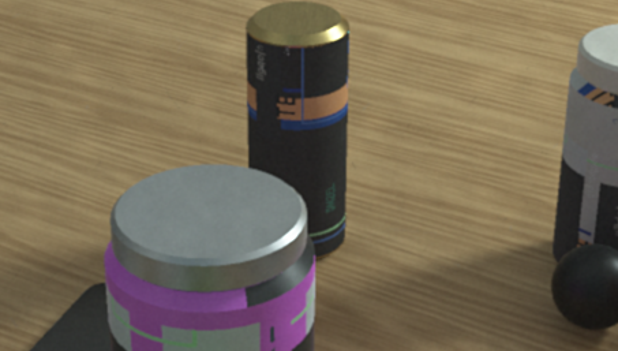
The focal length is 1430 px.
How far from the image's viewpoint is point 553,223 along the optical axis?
2.668 feet

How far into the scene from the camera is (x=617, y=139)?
27.74 inches

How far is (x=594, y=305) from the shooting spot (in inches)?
27.44

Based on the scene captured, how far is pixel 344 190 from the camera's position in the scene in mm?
770

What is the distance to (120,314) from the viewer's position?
543 mm

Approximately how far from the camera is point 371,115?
93.3 centimetres

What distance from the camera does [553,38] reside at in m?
1.04

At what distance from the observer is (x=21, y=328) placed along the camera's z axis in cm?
71.9

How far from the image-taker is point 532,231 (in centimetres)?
80.5
